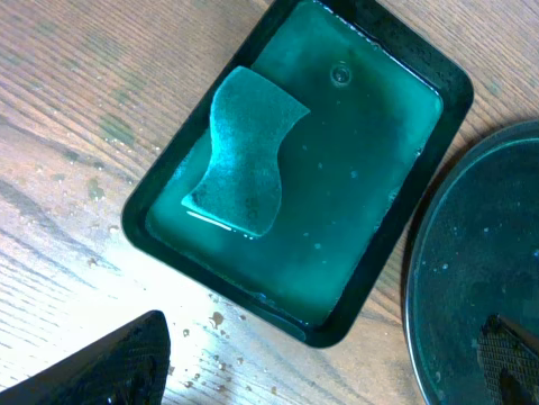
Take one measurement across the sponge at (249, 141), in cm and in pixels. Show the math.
Real size ≈ 11.7 cm
Opposite edges: (223, 227), (268, 81)
Apparent size = sqrt((268 - 223)^2 + (227 - 81)^2) = 153 px
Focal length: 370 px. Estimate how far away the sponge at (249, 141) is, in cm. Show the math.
Distance = focal length * real size / apparent size = 370 * 11.7 / 153 = 28.3 cm
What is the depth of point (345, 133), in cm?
33.0
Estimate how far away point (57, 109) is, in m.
0.273
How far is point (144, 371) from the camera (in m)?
0.083
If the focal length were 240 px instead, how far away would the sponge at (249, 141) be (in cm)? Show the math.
Distance = focal length * real size / apparent size = 240 * 11.7 / 153 = 18.4 cm
